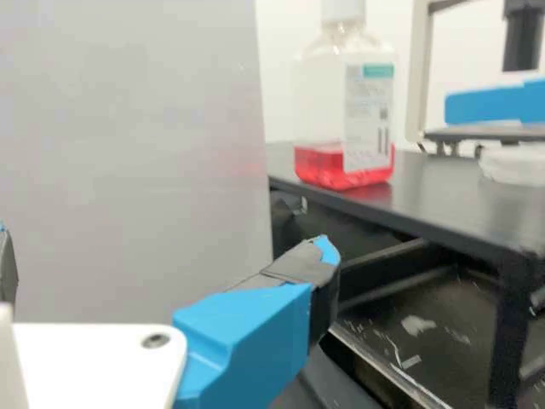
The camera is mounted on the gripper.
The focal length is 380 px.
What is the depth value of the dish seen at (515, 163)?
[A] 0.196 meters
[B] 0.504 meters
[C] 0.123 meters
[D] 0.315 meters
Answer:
[D] 0.315 meters
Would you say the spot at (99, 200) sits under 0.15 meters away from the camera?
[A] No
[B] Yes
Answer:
[A] No
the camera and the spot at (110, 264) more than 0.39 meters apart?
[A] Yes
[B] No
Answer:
[B] No
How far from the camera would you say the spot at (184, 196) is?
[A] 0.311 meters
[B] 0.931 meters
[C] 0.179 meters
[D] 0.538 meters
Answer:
[A] 0.311 meters
